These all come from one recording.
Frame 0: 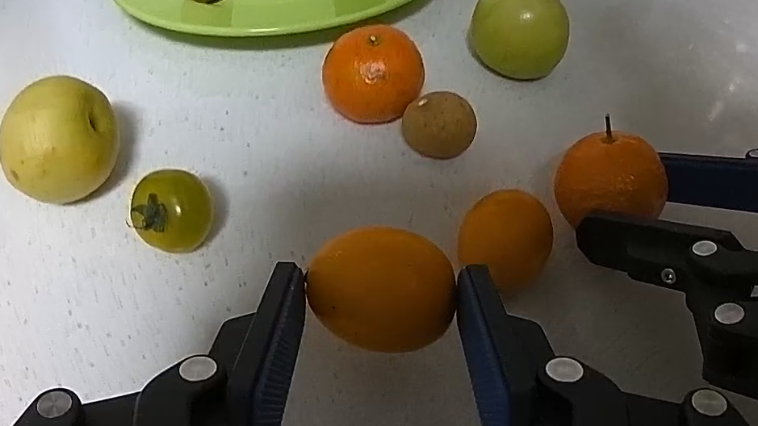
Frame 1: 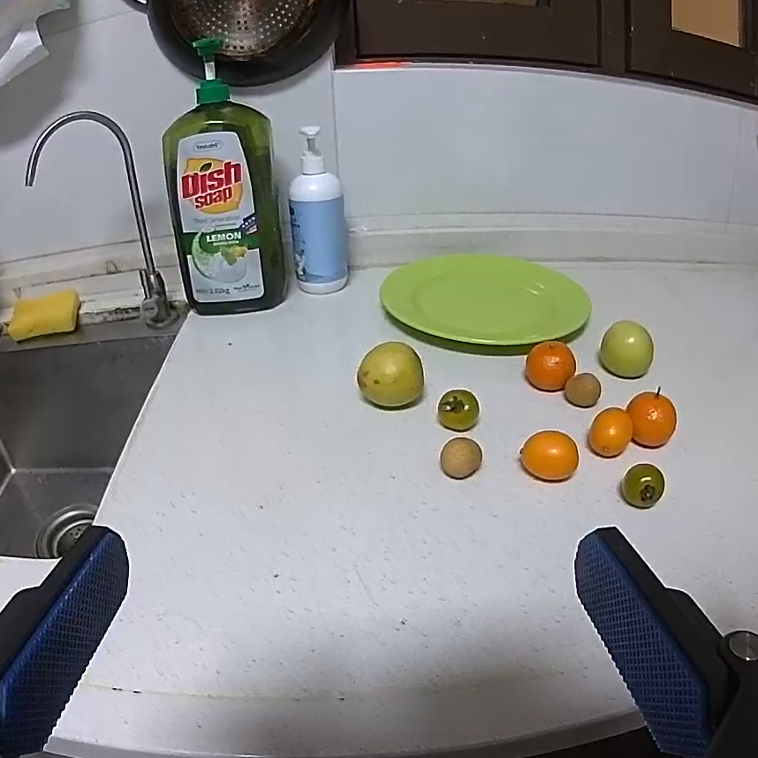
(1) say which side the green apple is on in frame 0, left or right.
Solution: right
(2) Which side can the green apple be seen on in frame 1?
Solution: right
